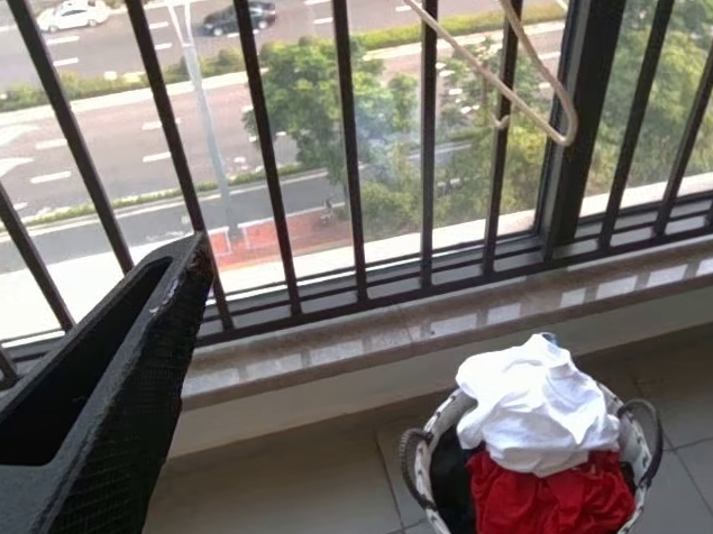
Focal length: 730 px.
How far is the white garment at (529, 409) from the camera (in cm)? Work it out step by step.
Real size: about 25.0 cm
Edges: (457, 434), (597, 386)
Apparent size = sqrt((597 - 457)^2 + (434 - 386)^2) = 148 px
Distance from the camera = focal length * real size / apparent size = 730 * 25.0 / 148 = 123.3 cm
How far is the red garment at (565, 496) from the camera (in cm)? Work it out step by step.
Real size: about 24.5 cm
Edges: (475, 509), (628, 488)
Apparent size = sqrt((628 - 475)^2 + (509 - 488)^2) = 154 px
Distance from the camera = focal length * real size / apparent size = 730 * 24.5 / 154 = 116.1 cm
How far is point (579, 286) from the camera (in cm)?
156.4
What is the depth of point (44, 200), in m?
1.12
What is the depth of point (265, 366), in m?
1.41
